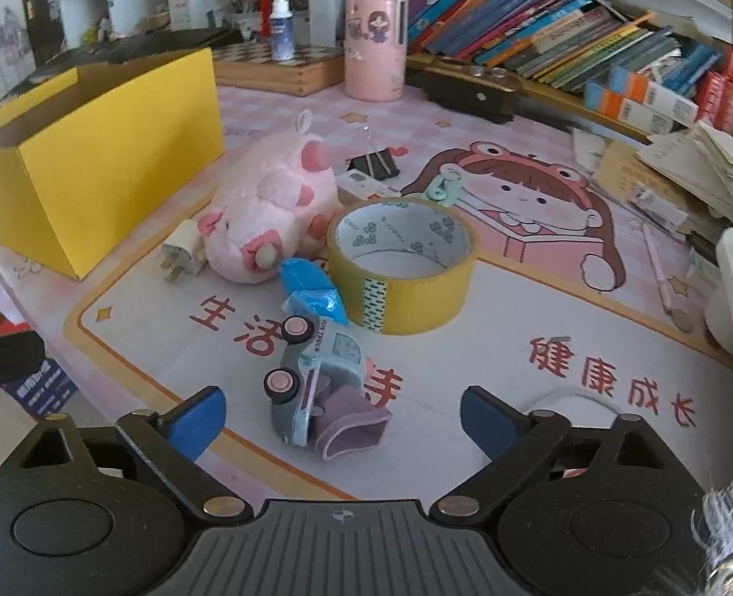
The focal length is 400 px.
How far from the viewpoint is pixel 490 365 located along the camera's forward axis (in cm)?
22.2

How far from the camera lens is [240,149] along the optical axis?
0.393m

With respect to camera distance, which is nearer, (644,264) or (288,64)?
(644,264)

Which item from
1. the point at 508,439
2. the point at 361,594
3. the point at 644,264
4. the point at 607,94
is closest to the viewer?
the point at 361,594

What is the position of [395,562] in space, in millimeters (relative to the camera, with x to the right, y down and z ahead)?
(5, 36, 45)

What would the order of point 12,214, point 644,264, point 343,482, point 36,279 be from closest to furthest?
point 343,482, point 12,214, point 36,279, point 644,264

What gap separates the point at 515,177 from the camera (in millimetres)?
378

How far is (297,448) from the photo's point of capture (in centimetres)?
18.3

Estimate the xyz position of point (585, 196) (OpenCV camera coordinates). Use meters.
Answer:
(0.233, -0.105, 0.367)

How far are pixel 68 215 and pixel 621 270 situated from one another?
0.434m

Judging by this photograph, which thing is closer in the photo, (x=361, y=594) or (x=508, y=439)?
(x=361, y=594)

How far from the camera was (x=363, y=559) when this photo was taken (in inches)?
1.81

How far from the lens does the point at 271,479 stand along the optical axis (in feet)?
0.562

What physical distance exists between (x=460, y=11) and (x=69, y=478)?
714 mm

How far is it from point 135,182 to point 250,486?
25.4cm

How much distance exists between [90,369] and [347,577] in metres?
0.231

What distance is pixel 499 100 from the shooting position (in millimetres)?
459

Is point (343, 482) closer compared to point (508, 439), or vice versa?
point (508, 439)

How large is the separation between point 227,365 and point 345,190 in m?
0.171

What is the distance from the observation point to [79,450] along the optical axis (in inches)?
2.37

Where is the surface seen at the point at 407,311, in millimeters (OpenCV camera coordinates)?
(23, 7, 222)

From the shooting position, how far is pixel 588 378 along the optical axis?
216 millimetres

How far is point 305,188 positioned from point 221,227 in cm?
5.6
